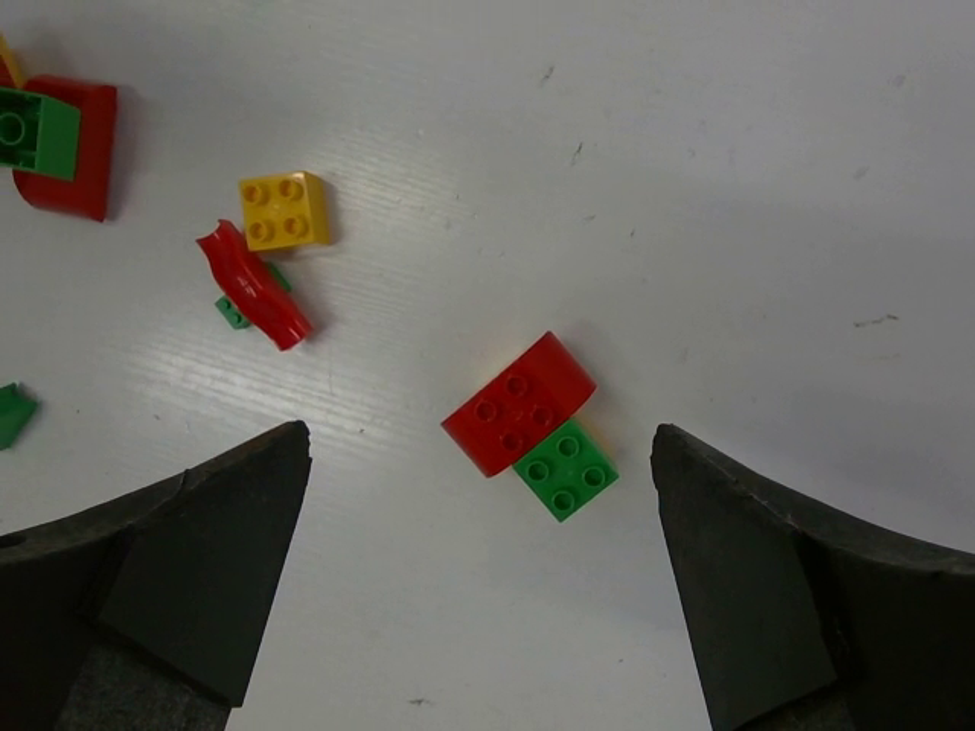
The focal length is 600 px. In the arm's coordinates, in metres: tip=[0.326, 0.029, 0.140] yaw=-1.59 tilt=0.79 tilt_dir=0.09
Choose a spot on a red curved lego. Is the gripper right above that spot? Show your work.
Red curved lego: at (241, 274)
Where the gripper would land: (512, 387)
Gap right in the picture ≈ -0.121 m
Gap up in the picture ≈ 0.046 m
Picture right, in the arm's axes = (cos(yaw), sin(yaw)) = (cos(-1.59), sin(-1.59)) = (-0.019, -1.000)
Picture up, in the arm's axes = (-sin(yaw), cos(yaw)) = (1.000, -0.019)
Move = gap right × picture right + gap up × picture up = -0.121 × (-0.019, -1.000) + 0.046 × (1.000, -0.019) = (0.048, 0.120) m
Goal = tip + move = (0.326, 0.029) + (0.048, 0.120) = (0.374, 0.149) m
Distance to move = √(0.048² + 0.120²) = 0.129 m
Lined up (within 0.02 m)? 0.129 ≥ 0.02, so no
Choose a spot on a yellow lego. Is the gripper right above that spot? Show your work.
Yellow lego: at (285, 213)
Where the gripper would land: (512, 387)
Gap right in the picture ≈ -0.101 m
Gap up in the picture ≈ 0.072 m
Picture right, in the arm's axes = (cos(yaw), sin(yaw)) = (cos(-1.59), sin(-1.59)) = (-0.019, -1.000)
Picture up, in the arm's axes = (-sin(yaw), cos(yaw)) = (1.000, -0.019)
Move = gap right × picture right + gap up × picture up = -0.101 × (-0.019, -1.000) + 0.072 × (1.000, -0.019) = (0.074, 0.100) m
Goal = tip + move = (0.326, 0.029) + (0.074, 0.100) = (0.400, 0.129) m
Distance to move = √(0.074² + 0.100²) = 0.124 m
Lined up (within 0.02 m)? 0.124 ≥ 0.02, so no
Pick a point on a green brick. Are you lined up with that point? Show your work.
Green brick: at (567, 471)
Where the gripper would land: (512, 387)
Gap right in the picture ≈ 0.023 m
Gap up in the picture ≈ -0.035 m
Picture right, in the arm's axes = (cos(yaw), sin(yaw)) = (cos(-1.59), sin(-1.59)) = (-0.019, -1.000)
Picture up, in the arm's axes = (-sin(yaw), cos(yaw)) = (1.000, -0.019)
Move = gap right × picture right + gap up × picture up = 0.023 × (-0.019, -1.000) + (-0.035) × (1.000, -0.019) = (-0.035, -0.022) m
Goal = tip + move = (0.326, 0.029) + (-0.035, -0.022) = (0.291, 0.007) m
Distance to move = √((-0.035)² + (-0.022)²) = 0.041 m
Lined up (within 0.02 m)? 0.041 ≥ 0.02, so no
